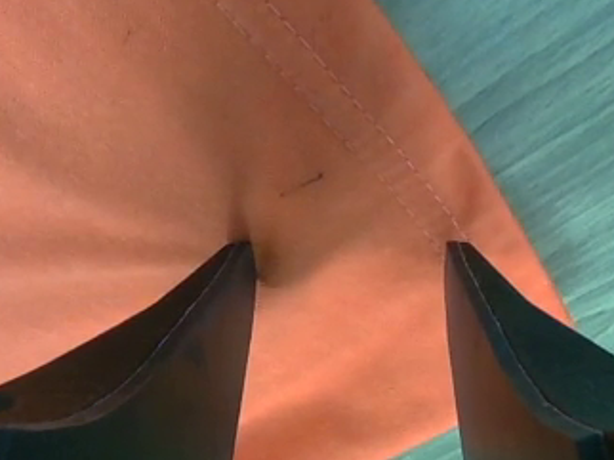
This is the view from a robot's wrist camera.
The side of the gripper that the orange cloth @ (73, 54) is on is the left.
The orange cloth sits eleven centimetres from the camera.
